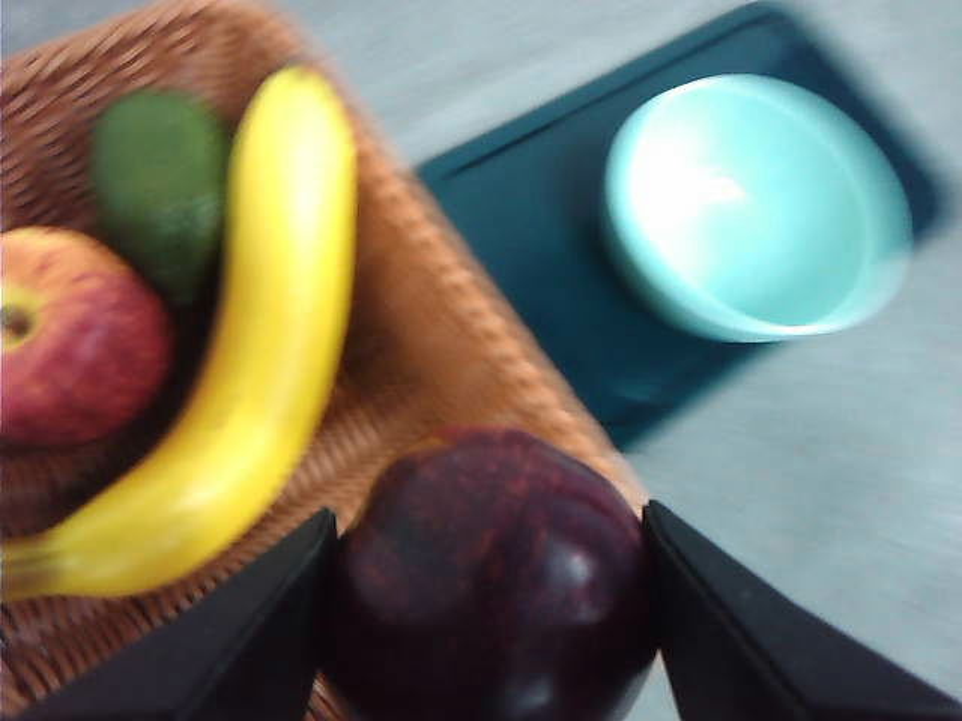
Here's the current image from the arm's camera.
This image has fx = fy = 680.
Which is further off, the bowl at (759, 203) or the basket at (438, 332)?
The bowl is more distant.
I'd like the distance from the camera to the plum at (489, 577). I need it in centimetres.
I'd estimate 9.5 cm.
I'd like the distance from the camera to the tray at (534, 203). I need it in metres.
Its depth is about 0.336 m.
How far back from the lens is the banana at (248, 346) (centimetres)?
23.8 cm.
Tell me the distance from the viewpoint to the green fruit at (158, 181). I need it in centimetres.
24.4 cm or so.
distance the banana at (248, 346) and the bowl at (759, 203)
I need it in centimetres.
Straight line: 25.1 cm.
